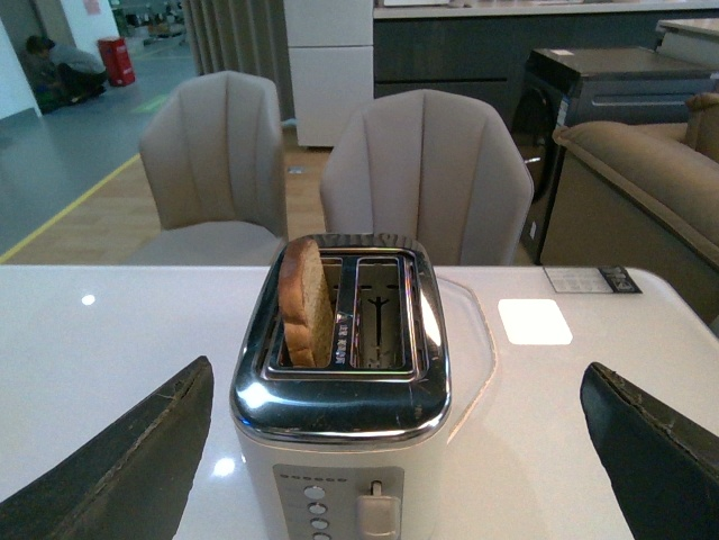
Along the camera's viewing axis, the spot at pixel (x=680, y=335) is 24.2 inches out.
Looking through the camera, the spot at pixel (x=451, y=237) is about 45.2 inches away.
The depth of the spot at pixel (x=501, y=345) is 23.6 inches.
